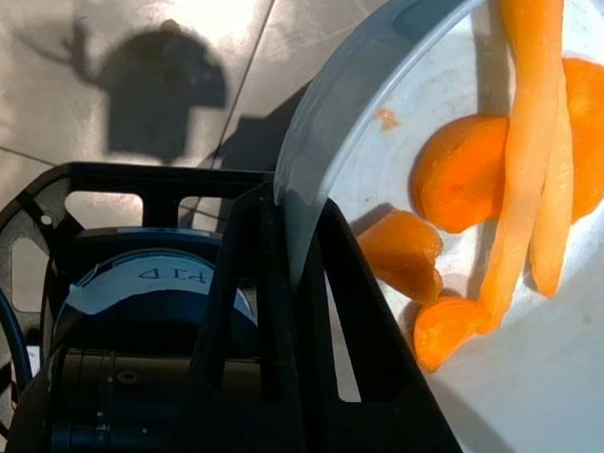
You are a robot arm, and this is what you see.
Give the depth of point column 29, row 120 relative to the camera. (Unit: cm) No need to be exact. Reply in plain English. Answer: From the viewpoint of this photo, point column 29, row 120 is 69 centimeters away.
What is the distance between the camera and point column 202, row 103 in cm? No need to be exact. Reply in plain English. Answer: Point column 202, row 103 is at a depth of 74 centimeters.
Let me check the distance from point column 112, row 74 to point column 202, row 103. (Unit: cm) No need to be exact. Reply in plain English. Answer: Going straight from point column 112, row 74 to point column 202, row 103 covers 11 centimeters.
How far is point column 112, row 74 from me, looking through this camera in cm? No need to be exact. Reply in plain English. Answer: In this image, the depth of point column 112, row 74 is roughly 70 centimeters.
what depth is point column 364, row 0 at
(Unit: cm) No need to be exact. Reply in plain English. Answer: Point column 364, row 0 sits 76 centimeters from the camera.
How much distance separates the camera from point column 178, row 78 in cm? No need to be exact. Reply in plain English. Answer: In camera coordinates, point column 178, row 78 has a depth of 72 centimeters.
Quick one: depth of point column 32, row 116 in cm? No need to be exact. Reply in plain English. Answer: The scene depth at point column 32, row 116 is 69 centimeters.
